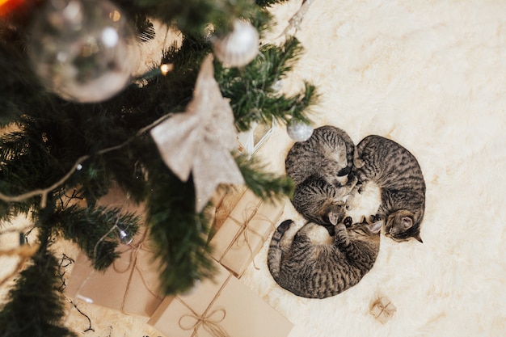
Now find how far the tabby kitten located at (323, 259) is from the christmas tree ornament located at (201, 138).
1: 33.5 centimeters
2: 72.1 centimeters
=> 2
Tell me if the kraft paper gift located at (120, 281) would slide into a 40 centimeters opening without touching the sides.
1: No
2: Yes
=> 2
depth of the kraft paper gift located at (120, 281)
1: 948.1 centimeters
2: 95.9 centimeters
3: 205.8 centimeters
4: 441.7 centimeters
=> 2
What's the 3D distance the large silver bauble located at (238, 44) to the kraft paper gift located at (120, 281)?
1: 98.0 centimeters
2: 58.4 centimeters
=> 2
